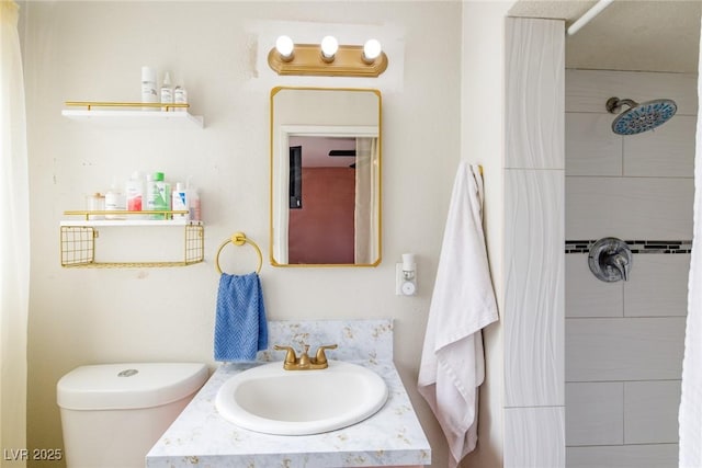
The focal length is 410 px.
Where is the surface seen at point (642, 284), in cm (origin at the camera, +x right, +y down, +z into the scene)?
(112, 19, 157)

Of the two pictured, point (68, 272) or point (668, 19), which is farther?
point (68, 272)

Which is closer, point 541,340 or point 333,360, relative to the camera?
point 541,340

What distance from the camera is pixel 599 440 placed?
154 cm

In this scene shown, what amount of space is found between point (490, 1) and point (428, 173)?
1.92 feet

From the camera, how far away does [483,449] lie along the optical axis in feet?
4.32

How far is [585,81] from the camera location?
1.55 m

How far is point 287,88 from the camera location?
1494mm

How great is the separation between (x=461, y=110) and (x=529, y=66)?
404 mm

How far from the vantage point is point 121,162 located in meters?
1.48

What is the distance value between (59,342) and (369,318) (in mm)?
1131

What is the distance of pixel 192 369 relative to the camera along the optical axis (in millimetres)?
1428

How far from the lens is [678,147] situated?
159 centimetres

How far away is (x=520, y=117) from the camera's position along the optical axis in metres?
1.16

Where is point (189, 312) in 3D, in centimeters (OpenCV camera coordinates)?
(-60, 29, 151)

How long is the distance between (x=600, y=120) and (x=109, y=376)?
1992 millimetres

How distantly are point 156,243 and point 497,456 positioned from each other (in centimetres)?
133

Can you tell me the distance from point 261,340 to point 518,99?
114cm

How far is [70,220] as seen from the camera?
140cm

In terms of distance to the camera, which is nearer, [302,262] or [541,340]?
[541,340]

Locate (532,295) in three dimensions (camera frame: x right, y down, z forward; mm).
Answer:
(520, 176, 1171)
